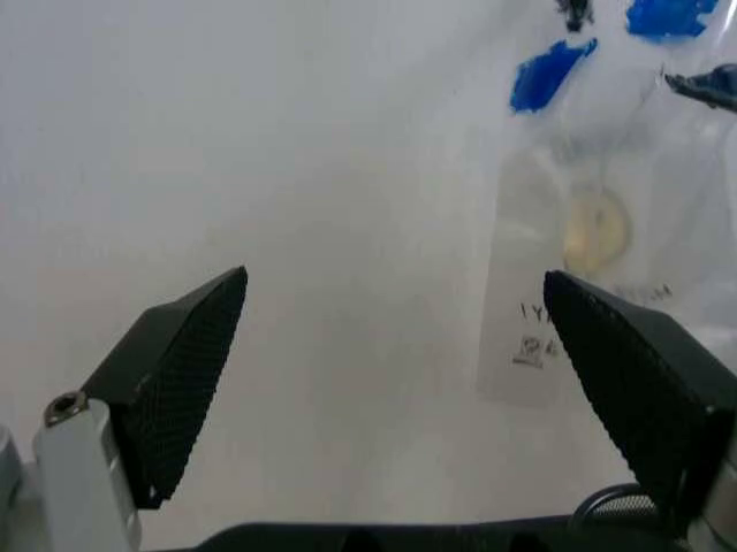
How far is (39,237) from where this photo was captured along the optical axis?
488mm

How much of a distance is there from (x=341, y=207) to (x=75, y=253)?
360mm

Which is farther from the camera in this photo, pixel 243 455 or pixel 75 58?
pixel 243 455

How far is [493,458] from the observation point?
23.34 inches

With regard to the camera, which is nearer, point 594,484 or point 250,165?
point 250,165

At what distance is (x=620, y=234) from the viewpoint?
0.530 metres

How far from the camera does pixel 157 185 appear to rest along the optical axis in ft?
1.584

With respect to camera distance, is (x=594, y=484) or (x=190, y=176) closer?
(x=190, y=176)

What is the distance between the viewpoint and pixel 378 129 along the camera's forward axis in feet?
1.586

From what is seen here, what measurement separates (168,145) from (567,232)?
1.787 ft

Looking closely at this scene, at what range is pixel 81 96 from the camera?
0.456m

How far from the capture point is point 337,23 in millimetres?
456

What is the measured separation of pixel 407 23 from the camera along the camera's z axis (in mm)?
460

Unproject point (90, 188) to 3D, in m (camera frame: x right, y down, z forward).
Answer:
(-0.359, -0.091, 0.479)

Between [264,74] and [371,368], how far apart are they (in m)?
0.332

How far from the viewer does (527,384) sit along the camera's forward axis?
57.0 centimetres

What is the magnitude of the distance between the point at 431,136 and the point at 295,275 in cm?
23.0

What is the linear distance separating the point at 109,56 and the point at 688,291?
830 mm

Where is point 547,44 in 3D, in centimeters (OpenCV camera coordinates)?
(23.2, -22.8, 47.4)

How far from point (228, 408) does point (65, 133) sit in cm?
34.3

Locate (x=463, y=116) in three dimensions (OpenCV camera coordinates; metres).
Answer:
(0.127, -0.161, 0.486)
